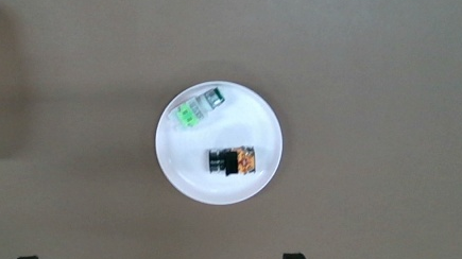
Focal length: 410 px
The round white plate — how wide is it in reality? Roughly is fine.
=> 19 cm
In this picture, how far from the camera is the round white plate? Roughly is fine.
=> 60 cm
